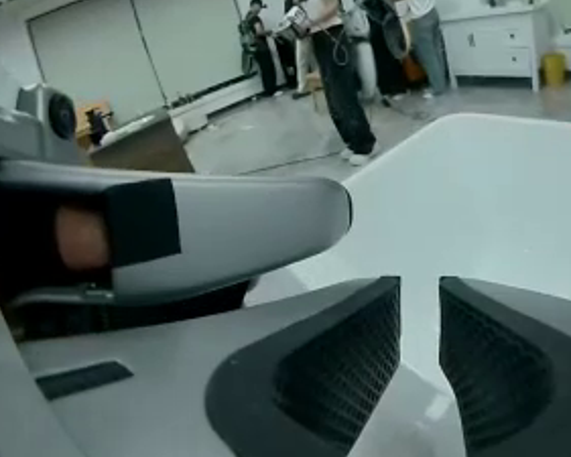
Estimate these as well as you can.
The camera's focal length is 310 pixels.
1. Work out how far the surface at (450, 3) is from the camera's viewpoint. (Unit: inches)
around 92.3 in
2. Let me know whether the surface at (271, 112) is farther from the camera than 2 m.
yes
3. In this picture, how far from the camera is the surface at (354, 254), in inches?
around 28.9 in
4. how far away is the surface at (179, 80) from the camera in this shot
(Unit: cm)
around 471.5 cm
